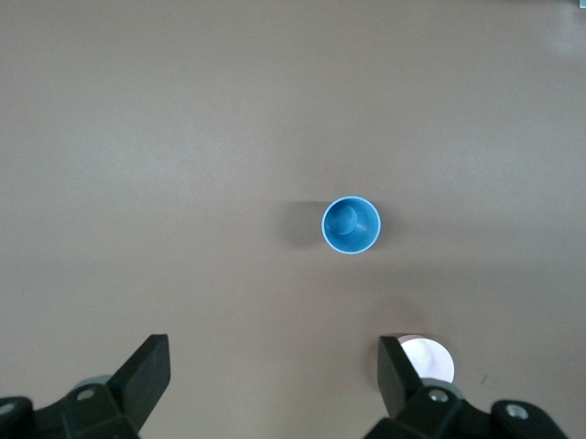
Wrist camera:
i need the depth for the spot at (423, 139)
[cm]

60.2 centimeters

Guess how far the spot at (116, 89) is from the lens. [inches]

23.3 inches

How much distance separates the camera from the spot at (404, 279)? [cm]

62.4 centimeters

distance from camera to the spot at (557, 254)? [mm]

621 millimeters

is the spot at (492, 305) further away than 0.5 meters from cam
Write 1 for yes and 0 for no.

1

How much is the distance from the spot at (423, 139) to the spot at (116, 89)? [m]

0.525 meters

